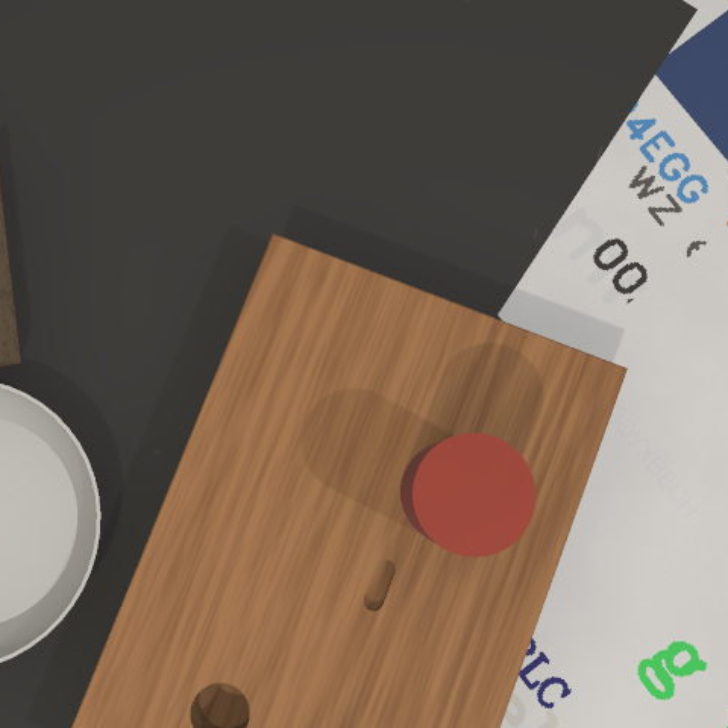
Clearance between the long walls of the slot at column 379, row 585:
0.6cm
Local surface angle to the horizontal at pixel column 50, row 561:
0°
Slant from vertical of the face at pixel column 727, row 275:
90°
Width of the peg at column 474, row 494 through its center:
3.1cm
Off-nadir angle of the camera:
7°
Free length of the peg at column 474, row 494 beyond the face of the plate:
4.9cm
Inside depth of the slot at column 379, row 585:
0.4cm
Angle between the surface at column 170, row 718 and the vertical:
90°
